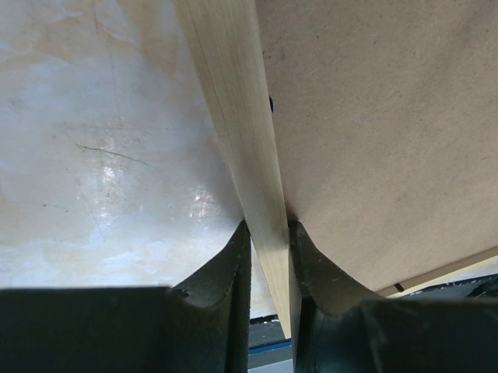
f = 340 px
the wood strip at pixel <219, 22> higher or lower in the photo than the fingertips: higher
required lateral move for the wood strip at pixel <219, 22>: left
